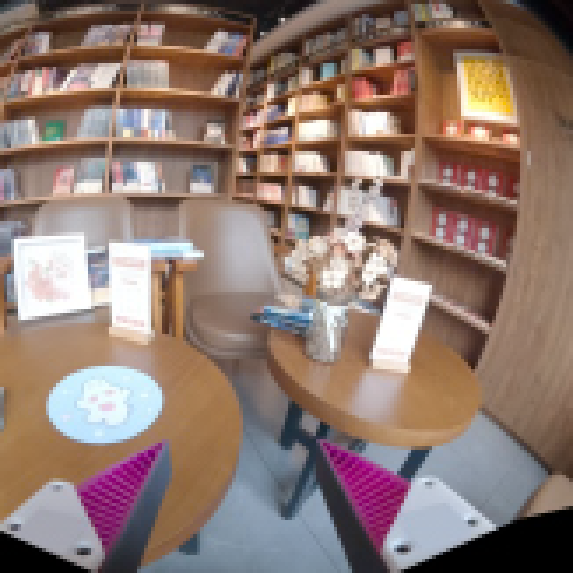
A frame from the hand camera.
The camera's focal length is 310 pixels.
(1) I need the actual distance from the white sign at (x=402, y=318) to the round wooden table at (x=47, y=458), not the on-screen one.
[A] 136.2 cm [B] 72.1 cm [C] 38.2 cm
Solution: B
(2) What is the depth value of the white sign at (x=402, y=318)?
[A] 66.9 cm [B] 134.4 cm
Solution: A
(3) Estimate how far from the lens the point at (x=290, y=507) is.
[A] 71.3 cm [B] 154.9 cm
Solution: A
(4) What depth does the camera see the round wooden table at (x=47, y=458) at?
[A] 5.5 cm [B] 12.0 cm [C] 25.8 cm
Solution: C
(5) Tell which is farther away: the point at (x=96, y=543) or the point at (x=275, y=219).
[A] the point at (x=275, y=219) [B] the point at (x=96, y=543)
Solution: A
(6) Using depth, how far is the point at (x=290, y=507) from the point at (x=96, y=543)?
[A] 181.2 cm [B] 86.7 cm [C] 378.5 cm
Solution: B
